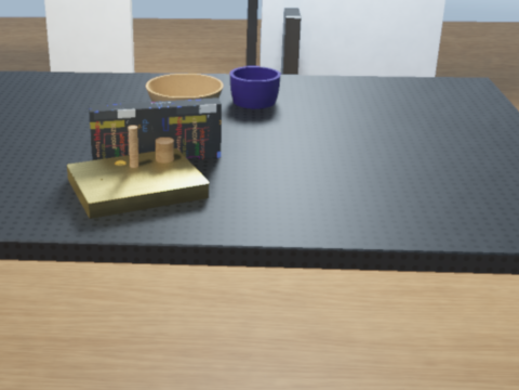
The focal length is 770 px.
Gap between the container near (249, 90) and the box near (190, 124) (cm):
19 centimeters
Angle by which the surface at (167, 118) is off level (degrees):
90 degrees
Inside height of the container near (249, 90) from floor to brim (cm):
4 centimeters
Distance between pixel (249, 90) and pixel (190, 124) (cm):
24 centimeters
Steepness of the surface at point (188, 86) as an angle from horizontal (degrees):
66 degrees
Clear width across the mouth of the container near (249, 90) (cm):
8 centimeters
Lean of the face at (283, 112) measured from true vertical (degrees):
90 degrees
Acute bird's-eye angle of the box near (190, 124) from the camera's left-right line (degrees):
14 degrees
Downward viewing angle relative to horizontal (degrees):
26 degrees
